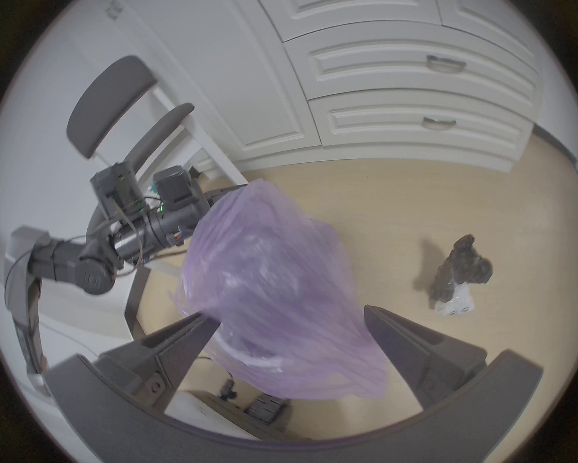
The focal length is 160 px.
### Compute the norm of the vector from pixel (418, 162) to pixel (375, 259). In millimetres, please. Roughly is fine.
404 millimeters

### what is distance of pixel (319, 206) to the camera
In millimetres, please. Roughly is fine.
523 millimeters

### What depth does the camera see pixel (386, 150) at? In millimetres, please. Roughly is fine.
461 millimeters

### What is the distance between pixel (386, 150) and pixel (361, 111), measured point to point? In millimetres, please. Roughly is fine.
177 millimeters

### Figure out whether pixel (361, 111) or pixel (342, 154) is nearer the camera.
pixel (361, 111)

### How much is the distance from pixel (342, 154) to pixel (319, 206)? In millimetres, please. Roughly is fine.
239 millimeters

